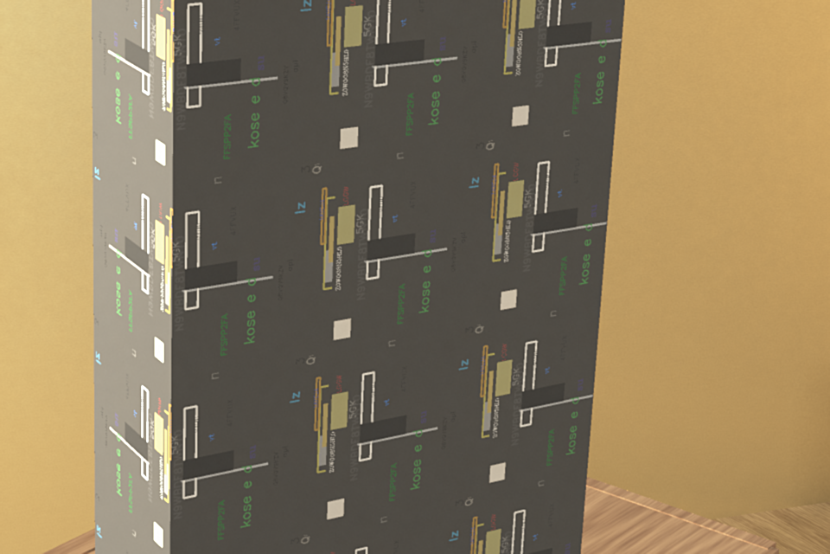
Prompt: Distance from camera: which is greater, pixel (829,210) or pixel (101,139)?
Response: Pixel (829,210), I'd say.

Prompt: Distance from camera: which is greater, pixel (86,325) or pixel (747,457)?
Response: Pixel (747,457), I'd say.

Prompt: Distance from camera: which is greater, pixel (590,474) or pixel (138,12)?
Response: Pixel (590,474), I'd say.

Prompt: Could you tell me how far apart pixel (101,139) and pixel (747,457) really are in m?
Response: Best guess: 3.72 m.

